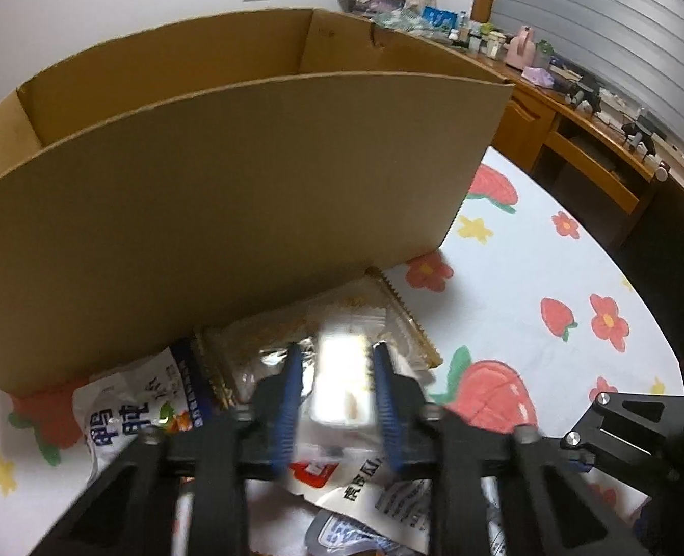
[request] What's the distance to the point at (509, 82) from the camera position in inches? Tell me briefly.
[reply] 4.3 in.
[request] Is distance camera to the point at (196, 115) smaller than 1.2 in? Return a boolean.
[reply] false
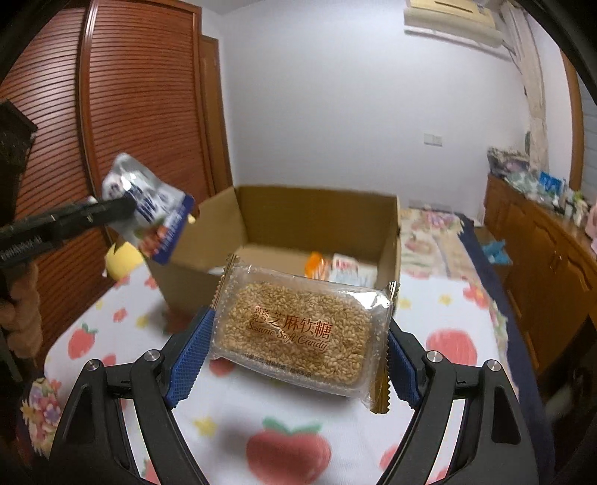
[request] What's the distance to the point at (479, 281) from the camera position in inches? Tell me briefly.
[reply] 26.3 in.
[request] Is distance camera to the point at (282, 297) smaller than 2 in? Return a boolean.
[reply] false
